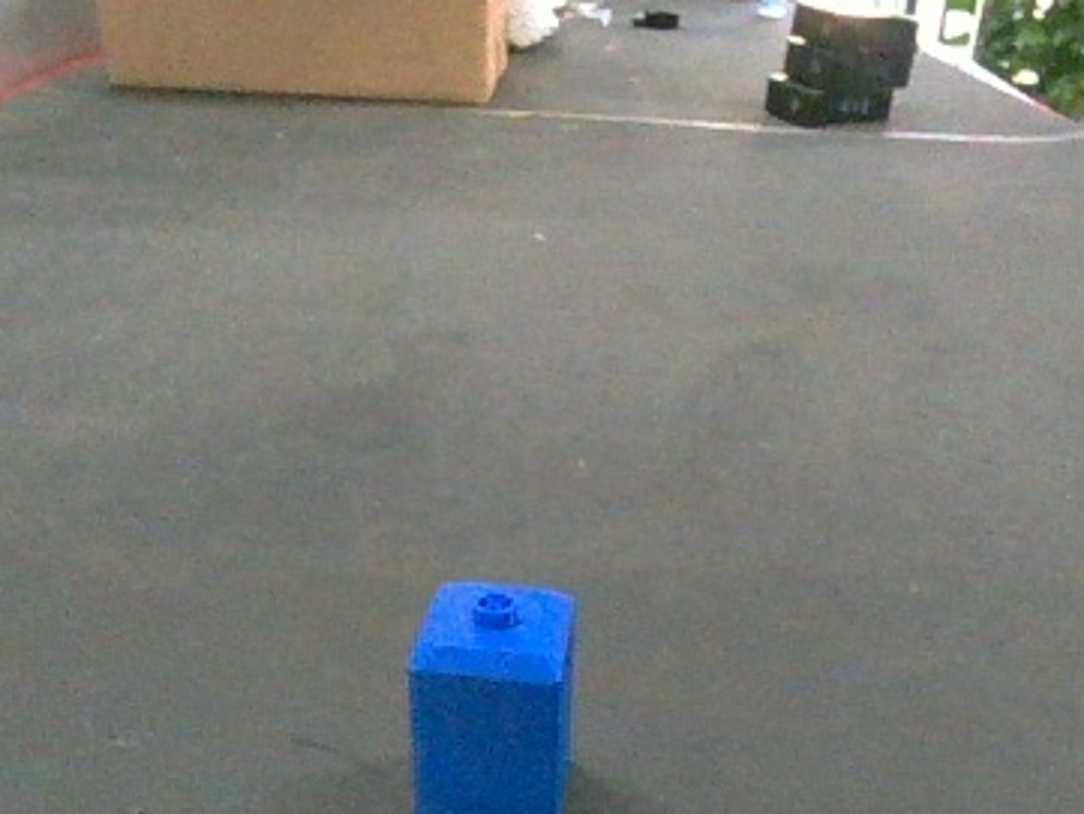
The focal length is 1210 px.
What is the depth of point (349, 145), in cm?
125.8
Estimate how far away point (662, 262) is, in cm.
94.7
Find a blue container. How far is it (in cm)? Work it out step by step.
Location: (490, 674)
Opposite edges: (414, 711), (569, 719)
Apparent span = √((569 - 414)² + (719 - 711)²) = 155 px
True span ≈ 4.7 cm
Distance = focal length · true span / apparent span = 1210 · 4.7 / 155 = 36.7 cm
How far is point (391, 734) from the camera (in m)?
0.436
